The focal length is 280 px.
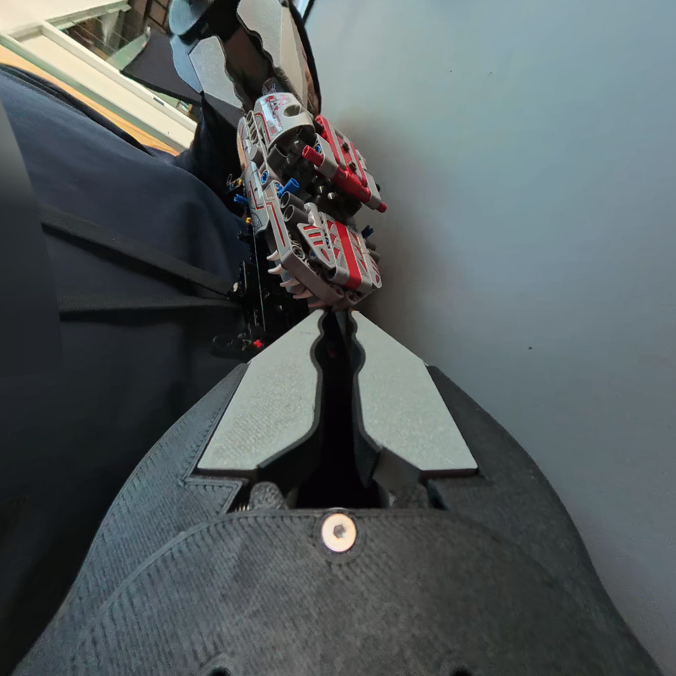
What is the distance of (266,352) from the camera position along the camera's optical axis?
0.101 m

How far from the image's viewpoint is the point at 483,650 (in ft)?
0.125

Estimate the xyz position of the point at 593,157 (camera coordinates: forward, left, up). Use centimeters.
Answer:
(10.9, -9.8, 7.0)

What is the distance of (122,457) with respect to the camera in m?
0.168

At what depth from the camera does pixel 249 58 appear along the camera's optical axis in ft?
0.702

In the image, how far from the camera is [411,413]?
7.8cm

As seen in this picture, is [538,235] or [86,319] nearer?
[538,235]

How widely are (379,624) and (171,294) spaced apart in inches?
9.36

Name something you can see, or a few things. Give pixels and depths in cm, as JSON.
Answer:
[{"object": "dark lego assembly", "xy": [252, 292], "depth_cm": 15.6}]

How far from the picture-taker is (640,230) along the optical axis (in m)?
0.094

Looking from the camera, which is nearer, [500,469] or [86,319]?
[500,469]

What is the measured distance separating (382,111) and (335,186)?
0.143 metres

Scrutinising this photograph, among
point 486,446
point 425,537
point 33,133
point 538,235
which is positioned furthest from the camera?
point 33,133

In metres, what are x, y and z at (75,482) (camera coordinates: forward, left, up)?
(0.152, 0.140, -0.077)

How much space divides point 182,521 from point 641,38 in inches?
8.39

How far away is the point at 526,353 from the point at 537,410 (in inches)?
0.85

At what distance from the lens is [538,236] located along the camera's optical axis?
0.384 feet

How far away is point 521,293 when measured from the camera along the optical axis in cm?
11.7
